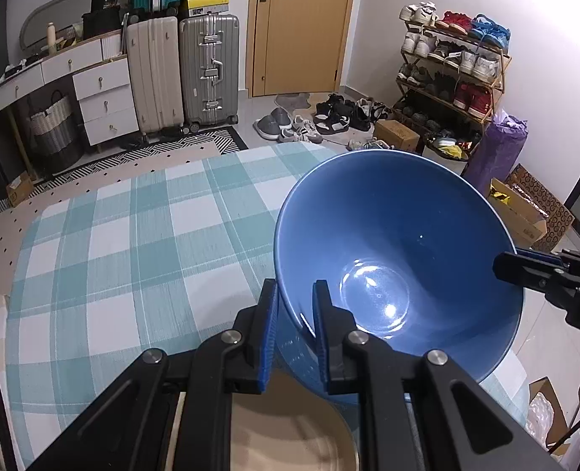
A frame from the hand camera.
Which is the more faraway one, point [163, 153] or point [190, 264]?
point [163, 153]
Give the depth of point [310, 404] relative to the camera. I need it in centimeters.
27
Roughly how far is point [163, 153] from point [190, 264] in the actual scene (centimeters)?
157
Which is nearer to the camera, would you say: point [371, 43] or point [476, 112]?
point [476, 112]
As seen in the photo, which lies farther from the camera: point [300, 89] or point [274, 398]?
point [300, 89]
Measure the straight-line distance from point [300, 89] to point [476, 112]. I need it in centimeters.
196
